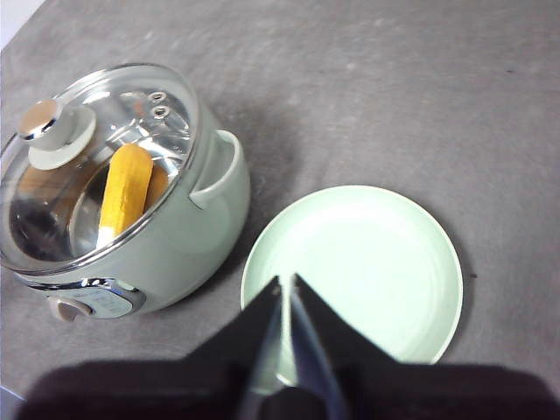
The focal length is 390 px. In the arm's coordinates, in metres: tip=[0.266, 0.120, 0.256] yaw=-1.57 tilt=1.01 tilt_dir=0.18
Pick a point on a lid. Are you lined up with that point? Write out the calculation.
Lid: pixel (141, 104)
Going straight down, the gripper lands at: (362, 404)
Gap right in the image ≈ -0.192 m
Gap up in the image ≈ 0.277 m
Image right, in the arm's axes = (cos(yaw), sin(yaw)) = (cos(-1.57), sin(-1.57)) = (0.001, -1.000)
Image up, in the arm's axes = (-sin(yaw), cos(yaw)) = (1.000, 0.001)
Move = gap right × image right + gap up × image up = -0.192 × (0.001, -1.000) + 0.277 × (1.000, 0.001) = (0.277, 0.192) m
New position = tip + move = (0.266, 0.120) + (0.277, 0.192) = (0.543, 0.312) m
Distance to move = √(0.277² + 0.192²) = 0.337 m
Lined up (within 0.02 m)? 0.337 ≥ 0.02, so no
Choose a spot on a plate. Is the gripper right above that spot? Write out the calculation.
Plate: pixel (374, 254)
Going straight down, the gripper lands at: (362, 404)
Gap right in the image ≈ 0.026 m
Gap up in the image ≈ 0.129 m
Image right, in the arm's axes = (cos(yaw), sin(yaw)) = (cos(-1.57), sin(-1.57)) = (0.001, -1.000)
Image up, in the arm's axes = (-sin(yaw), cos(yaw)) = (1.000, 0.001)
Move = gap right × image right + gap up × image up = 0.026 × (0.001, -1.000) + 0.129 × (1.000, 0.001) = (0.129, -0.026) m
New position = tip + move = (0.266, 0.120) + (0.129, -0.026) = (0.395, 0.094) m
Distance to move = √(0.129² + (-0.026)²) = 0.132 m
Lined up (within 0.02 m)? 0.132 ≥ 0.02, so no
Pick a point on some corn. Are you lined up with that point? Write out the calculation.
Corn: pixel (131, 165)
Going straight down, the gripper lands at: (362, 404)
Gap right in the image ≈ -0.217 m
Gap up in the image ≈ 0.231 m
Image right, in the arm's axes = (cos(yaw), sin(yaw)) = (cos(-1.57), sin(-1.57)) = (0.001, -1.000)
Image up, in the arm's axes = (-sin(yaw), cos(yaw)) = (1.000, 0.001)
Move = gap right × image right + gap up × image up = -0.217 × (0.001, -1.000) + 0.231 × (1.000, 0.001) = (0.231, 0.217) m
New position = tip + move = (0.266, 0.120) + (0.231, 0.217) = (0.497, 0.337) m
Distance to move = √(0.231² + 0.217²) = 0.317 m
Lined up (within 0.02 m)? 0.317 ≥ 0.02, so no
